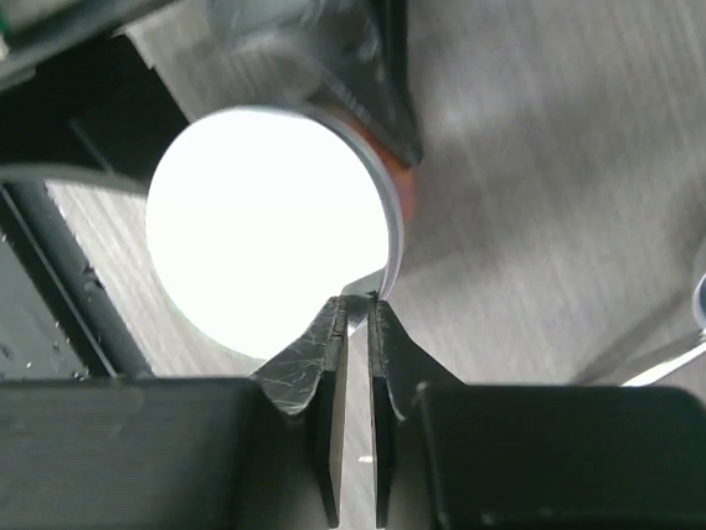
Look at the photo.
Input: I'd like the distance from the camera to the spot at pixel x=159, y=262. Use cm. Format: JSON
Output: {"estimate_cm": 16.1}
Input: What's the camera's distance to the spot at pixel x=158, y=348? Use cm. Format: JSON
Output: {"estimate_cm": 26.4}
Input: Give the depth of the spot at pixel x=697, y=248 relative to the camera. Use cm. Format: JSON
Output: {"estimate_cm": 18.1}
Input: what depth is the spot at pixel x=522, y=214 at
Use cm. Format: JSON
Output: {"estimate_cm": 19.3}
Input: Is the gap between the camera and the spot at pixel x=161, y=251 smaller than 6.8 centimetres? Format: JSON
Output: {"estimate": false}
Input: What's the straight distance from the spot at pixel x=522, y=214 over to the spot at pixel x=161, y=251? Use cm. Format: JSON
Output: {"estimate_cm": 13.6}
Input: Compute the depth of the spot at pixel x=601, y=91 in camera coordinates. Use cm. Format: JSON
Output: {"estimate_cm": 17.1}
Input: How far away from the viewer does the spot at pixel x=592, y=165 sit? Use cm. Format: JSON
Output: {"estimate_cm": 18.0}
